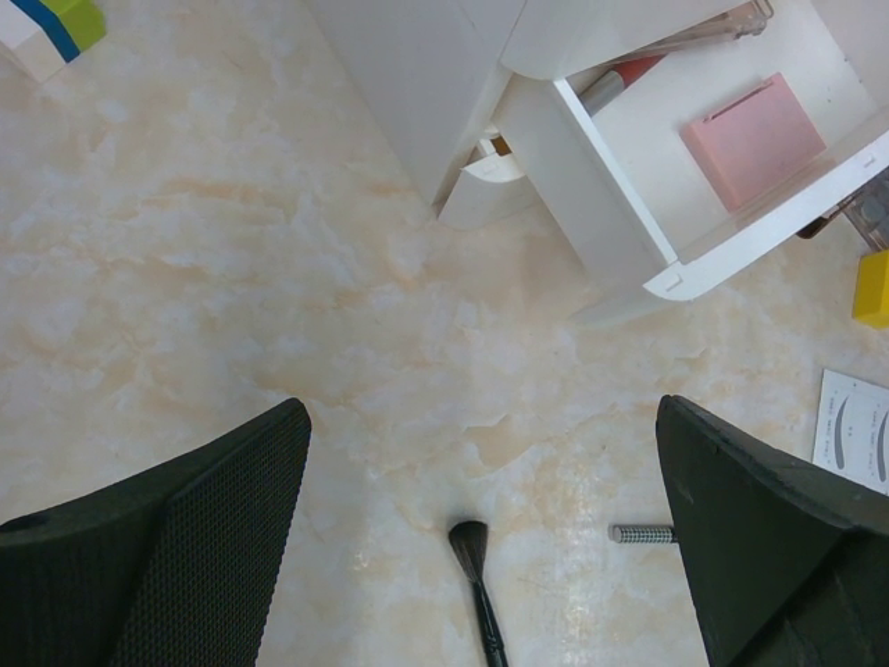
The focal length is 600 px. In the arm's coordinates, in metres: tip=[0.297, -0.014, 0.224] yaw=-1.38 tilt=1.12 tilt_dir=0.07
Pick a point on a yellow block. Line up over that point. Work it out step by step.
Yellow block: pixel (886, 274)
Where the gripper would land: (394, 447)
Offset right in the picture ≈ 0.343 m
Offset up in the picture ≈ 0.125 m
Picture right, in the arm's axes = (cos(yaw), sin(yaw)) = (cos(-1.38), sin(-1.38)) = (0.190, -0.982)
Picture up, in the arm's axes = (-sin(yaw), cos(yaw)) = (0.982, 0.190)
Move = offset right × picture right + offset up × picture up = 0.343 × (0.190, -0.982) + 0.125 × (0.982, 0.190) = (0.188, -0.313) m
Goal = tip + move = (0.297, -0.014) + (0.188, -0.313) = (0.485, -0.327) m
Length of the move = √(0.188² + (-0.313)²) = 0.365 m
Lined up before moving (within 0.02 m)? 0.365 ≥ 0.02, so no
